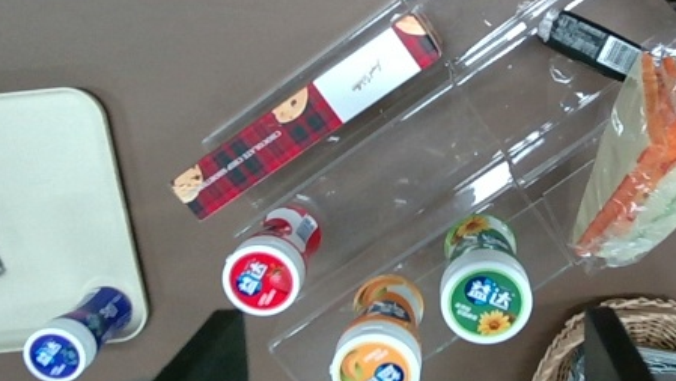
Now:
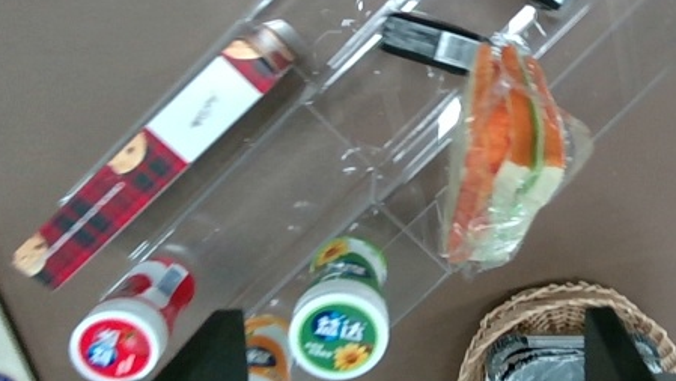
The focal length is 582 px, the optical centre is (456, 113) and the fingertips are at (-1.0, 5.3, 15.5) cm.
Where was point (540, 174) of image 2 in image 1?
out of view
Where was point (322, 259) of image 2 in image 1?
[463, 231]
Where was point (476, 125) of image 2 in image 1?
[654, 125]
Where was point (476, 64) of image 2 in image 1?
[640, 70]
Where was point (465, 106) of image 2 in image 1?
[634, 107]
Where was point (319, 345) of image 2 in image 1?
[468, 307]
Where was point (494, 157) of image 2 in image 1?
[670, 157]
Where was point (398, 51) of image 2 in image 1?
[561, 48]
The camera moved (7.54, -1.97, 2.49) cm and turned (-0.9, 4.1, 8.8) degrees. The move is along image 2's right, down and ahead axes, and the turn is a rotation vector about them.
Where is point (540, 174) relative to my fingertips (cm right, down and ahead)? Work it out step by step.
Match in image 1: out of view, so can't triangulate
Estimated depth: about 29.1 cm
Right of the camera = (x - centre x) * depth / focal length = (540 - 456) * 29.1 / 582 = 4.2 cm
Down from the camera = (y - centre y) * depth / focal length = (174 - 113) * 29.1 / 582 = 3.1 cm
Offset = (right, down, depth) - fingertips = (4.2, 3.1, 29.1) - (-1.0, 5.3, 15.5) = (5.2, -2.2, 13.6) cm
Would closing now pinch that exact spot? no
